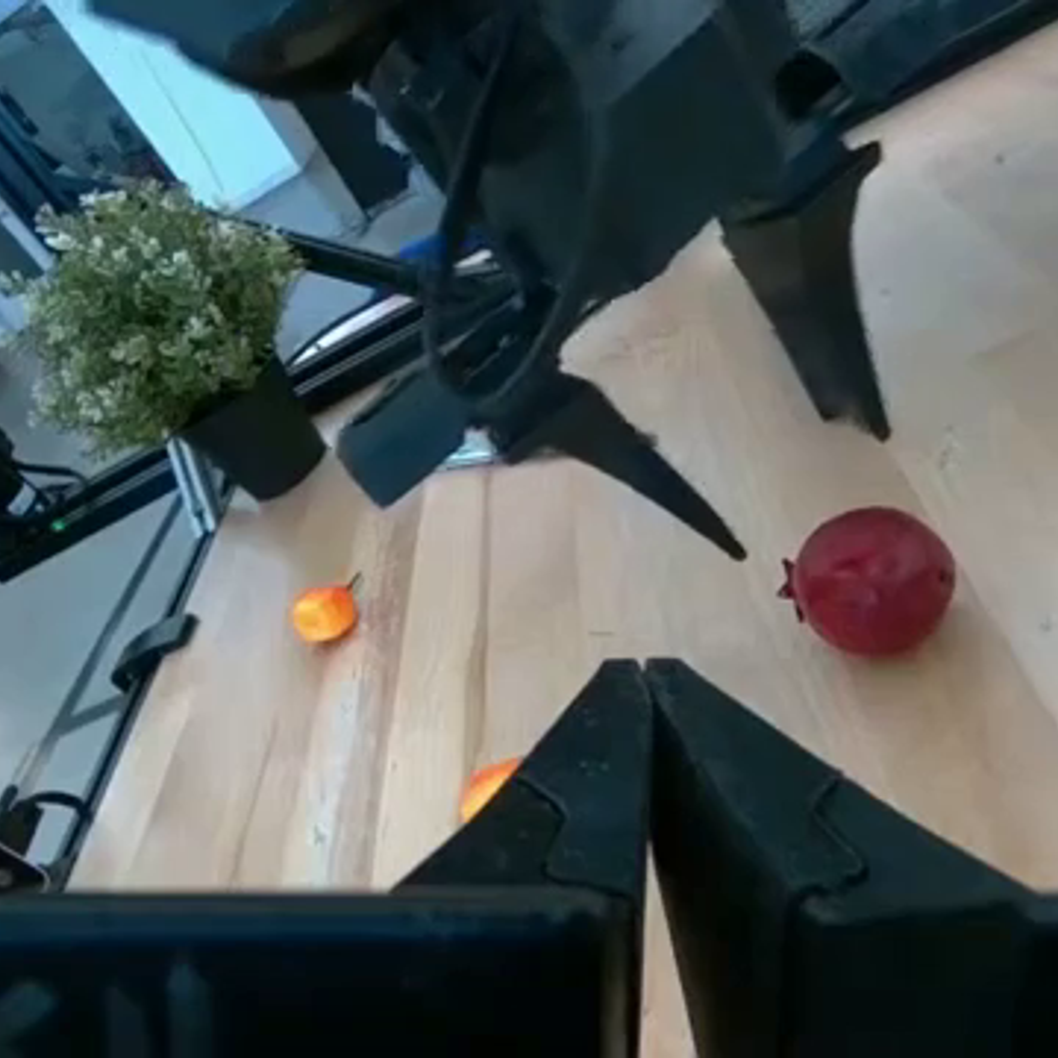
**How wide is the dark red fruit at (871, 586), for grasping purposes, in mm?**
about 46mm

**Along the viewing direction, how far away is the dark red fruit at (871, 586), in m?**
about 0.283m

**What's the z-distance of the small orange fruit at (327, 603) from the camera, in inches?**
about 18.8in

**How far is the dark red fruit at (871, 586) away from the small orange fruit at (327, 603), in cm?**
about 28.4cm

